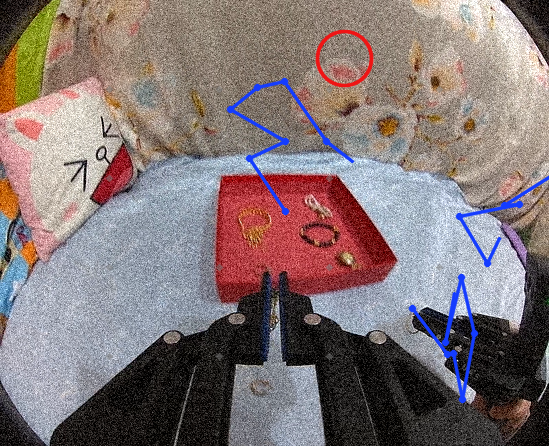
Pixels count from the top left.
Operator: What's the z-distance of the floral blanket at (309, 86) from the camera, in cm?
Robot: 39.5 cm
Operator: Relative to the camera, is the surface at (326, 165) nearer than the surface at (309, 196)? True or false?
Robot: false
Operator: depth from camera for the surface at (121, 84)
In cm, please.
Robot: 34.0 cm
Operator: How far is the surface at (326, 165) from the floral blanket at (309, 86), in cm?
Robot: 20.7 cm
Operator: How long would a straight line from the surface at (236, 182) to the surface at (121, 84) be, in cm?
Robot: 41.9 cm
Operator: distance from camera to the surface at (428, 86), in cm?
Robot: 34.2 cm
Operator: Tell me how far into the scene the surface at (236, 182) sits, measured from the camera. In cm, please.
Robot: 40.4 cm
